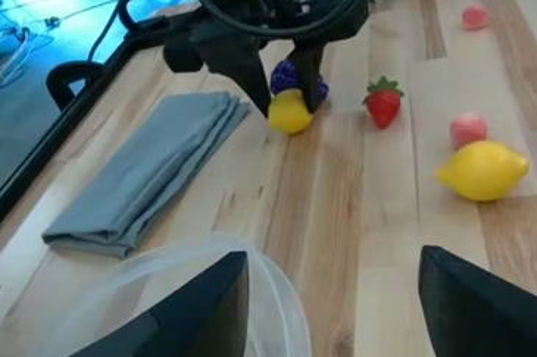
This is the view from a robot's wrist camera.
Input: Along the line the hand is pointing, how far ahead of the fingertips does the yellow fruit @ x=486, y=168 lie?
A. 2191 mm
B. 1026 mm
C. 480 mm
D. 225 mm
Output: D
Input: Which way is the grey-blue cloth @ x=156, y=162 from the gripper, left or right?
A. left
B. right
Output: A
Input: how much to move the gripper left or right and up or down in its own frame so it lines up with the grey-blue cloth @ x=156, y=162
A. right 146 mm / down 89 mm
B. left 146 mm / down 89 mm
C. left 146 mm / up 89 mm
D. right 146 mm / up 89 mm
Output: B
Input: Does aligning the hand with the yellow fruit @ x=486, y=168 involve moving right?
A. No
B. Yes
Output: B
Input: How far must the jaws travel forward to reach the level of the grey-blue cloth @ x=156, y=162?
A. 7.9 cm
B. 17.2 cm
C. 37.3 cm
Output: C
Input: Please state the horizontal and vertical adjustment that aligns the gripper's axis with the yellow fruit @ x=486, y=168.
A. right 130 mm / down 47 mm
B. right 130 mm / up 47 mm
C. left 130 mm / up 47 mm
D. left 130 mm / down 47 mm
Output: A
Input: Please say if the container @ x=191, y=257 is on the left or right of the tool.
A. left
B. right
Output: A
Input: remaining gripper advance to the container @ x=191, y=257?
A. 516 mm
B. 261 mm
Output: B
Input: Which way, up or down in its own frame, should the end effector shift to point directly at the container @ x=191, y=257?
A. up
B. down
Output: B
